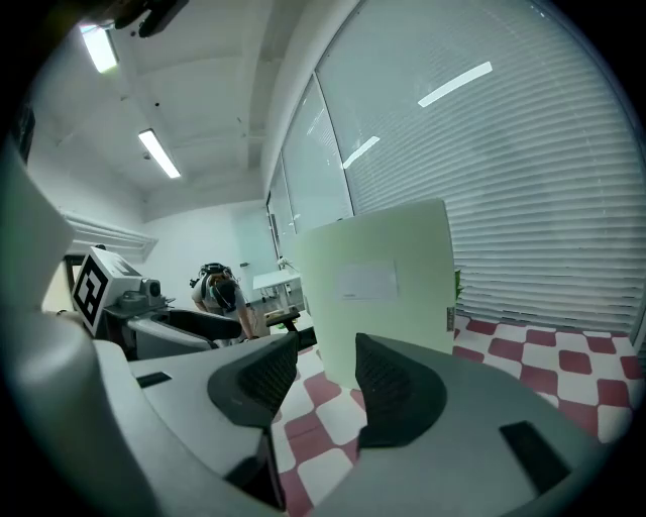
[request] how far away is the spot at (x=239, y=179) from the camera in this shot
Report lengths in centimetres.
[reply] Depth: 328.2cm.
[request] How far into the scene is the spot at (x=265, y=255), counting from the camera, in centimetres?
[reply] That's 354.0cm.
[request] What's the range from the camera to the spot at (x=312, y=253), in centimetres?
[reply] About 25.4cm from the camera.
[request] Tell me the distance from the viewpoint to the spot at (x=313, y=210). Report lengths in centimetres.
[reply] Roughly 125.9cm from the viewpoint.
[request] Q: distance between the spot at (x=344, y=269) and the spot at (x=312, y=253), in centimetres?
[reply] The distance is about 6.2cm.
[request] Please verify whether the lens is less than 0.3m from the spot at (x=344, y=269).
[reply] yes
